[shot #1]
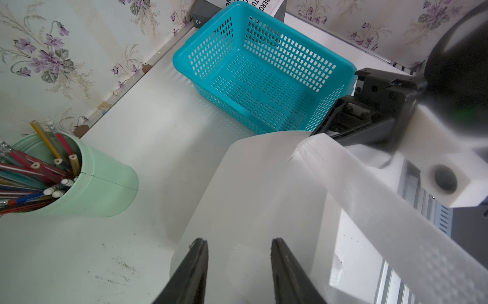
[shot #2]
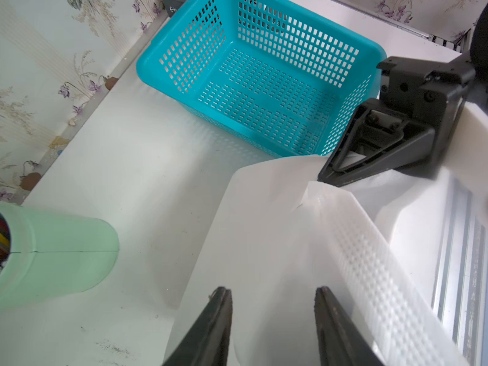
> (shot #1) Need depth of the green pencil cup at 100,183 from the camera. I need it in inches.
About 10.0 in from the camera.
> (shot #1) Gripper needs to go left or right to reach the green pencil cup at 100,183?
I'm going with left.
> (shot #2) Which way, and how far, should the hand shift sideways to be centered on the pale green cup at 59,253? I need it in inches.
Just about 9.6 in to the left.
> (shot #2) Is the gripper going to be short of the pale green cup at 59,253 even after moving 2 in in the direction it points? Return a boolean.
True
